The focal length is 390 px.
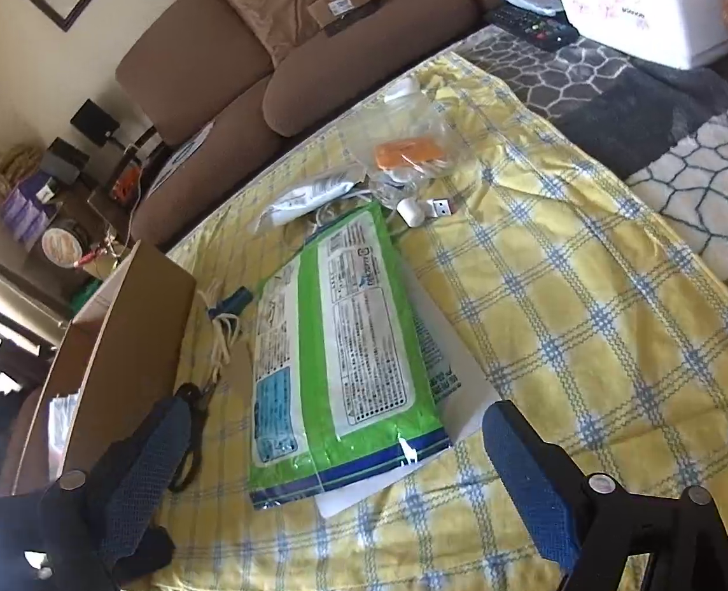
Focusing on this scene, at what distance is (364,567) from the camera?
0.524 ft

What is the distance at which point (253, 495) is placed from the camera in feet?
0.731

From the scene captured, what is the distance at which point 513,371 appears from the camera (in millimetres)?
181

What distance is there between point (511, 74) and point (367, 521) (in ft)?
1.316

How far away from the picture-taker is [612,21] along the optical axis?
0.747 ft

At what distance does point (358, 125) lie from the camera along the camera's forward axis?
448 millimetres

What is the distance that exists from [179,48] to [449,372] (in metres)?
1.645

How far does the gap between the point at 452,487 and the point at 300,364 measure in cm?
12.3

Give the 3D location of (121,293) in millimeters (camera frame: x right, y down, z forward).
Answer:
(-244, -1, 341)

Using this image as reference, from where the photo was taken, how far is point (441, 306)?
232 mm

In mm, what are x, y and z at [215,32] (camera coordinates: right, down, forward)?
(-561, -1030, 1193)

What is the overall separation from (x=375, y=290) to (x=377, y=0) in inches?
39.87

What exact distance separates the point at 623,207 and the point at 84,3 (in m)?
2.115

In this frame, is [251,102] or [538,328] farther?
[251,102]

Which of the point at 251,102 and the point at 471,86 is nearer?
the point at 471,86

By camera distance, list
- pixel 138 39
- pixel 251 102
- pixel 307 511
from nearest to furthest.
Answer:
pixel 307 511 → pixel 251 102 → pixel 138 39

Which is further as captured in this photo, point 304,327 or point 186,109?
point 186,109

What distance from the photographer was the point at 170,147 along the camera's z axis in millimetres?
1456

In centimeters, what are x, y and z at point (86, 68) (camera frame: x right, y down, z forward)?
(-130.2, -109.2, 128.3)

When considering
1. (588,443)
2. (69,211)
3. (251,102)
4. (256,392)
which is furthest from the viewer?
(69,211)

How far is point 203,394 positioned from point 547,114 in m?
0.378

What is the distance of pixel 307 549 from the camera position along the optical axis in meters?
0.182

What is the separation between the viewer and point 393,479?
184 millimetres
